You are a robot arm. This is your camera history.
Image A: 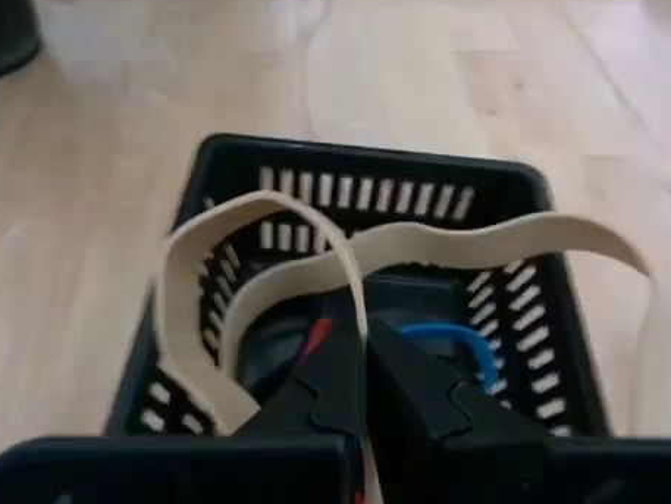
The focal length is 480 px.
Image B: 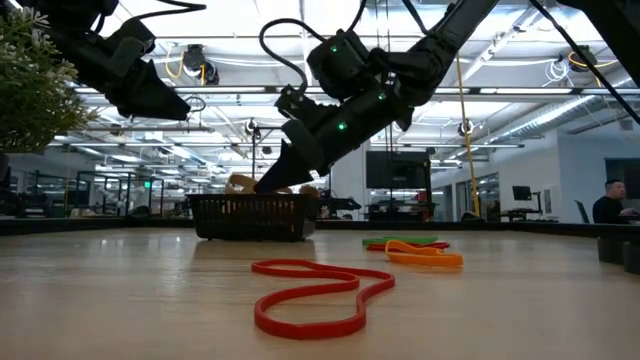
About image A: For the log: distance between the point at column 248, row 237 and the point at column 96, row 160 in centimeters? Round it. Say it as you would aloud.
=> Ten centimetres
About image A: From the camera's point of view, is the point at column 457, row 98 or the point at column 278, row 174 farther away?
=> The point at column 457, row 98
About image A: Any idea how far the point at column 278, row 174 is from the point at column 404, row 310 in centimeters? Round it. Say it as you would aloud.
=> Seven centimetres
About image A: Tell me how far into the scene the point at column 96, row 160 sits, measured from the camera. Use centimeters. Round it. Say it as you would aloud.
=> Twenty-two centimetres
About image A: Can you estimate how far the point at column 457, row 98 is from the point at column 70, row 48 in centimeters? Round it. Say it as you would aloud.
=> Twenty-three centimetres
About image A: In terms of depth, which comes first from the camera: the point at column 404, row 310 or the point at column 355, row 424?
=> The point at column 355, row 424
